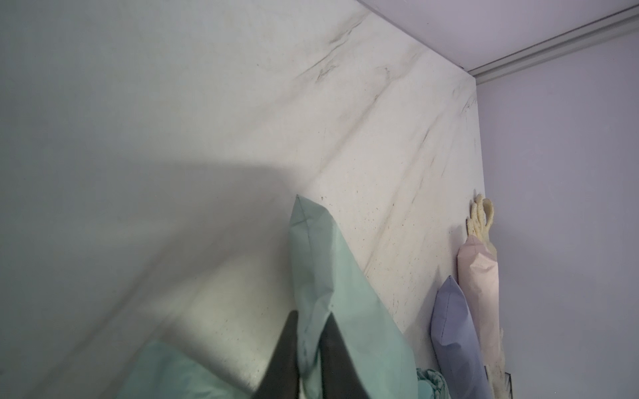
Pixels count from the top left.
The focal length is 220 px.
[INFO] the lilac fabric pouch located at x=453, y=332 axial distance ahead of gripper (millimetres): 99
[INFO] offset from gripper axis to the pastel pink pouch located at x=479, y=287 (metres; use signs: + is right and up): [0.240, -0.169]
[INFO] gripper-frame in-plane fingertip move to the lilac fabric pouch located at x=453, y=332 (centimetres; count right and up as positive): [15.8, -15.5]
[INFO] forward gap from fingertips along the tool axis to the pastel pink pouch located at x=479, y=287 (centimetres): 17.3
